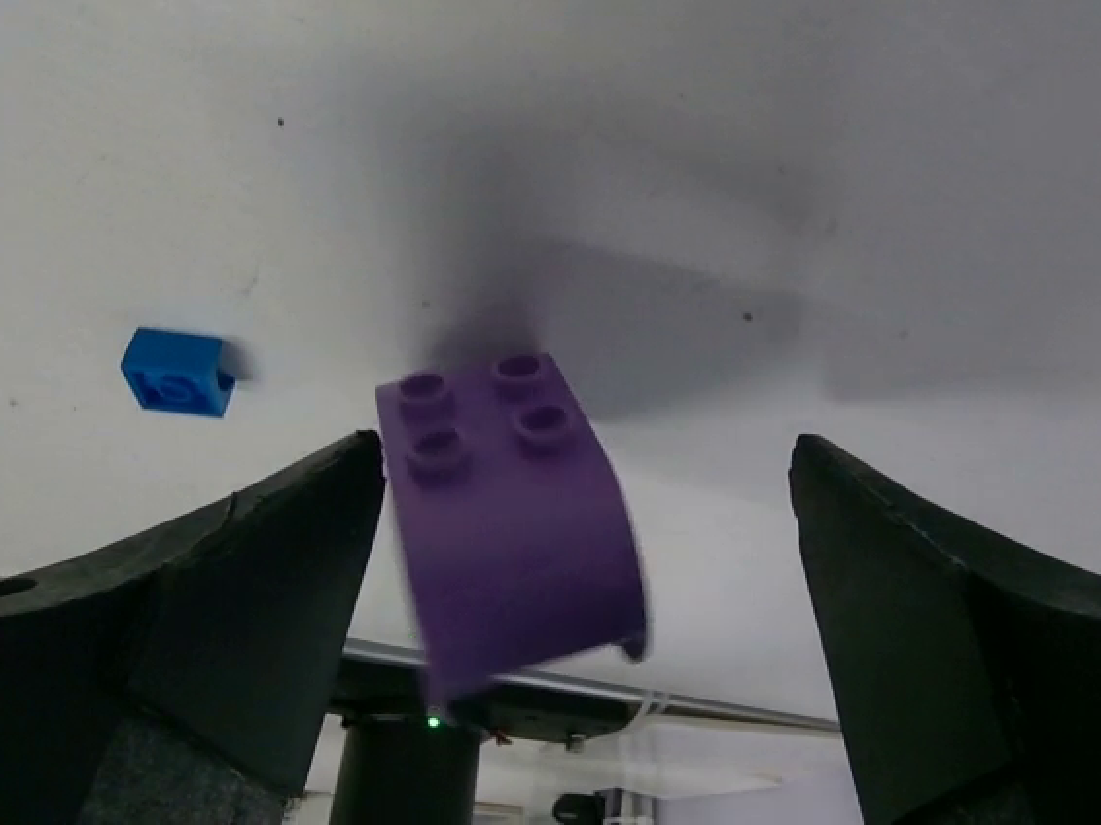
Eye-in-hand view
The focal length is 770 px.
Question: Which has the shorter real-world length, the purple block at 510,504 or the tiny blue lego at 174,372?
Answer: tiny blue lego

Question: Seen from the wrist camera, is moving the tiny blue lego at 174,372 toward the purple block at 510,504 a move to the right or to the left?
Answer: right

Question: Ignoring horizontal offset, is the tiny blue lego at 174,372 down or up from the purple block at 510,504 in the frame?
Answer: up

